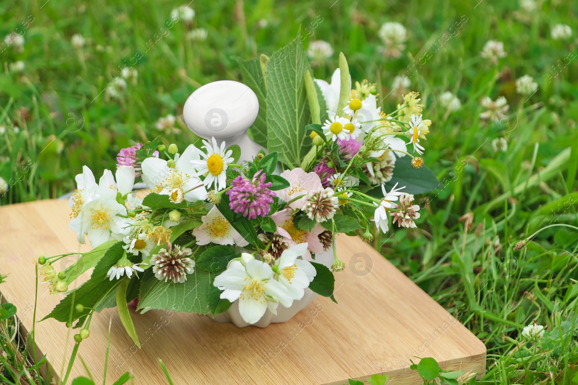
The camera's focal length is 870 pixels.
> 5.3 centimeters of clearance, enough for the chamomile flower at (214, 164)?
yes
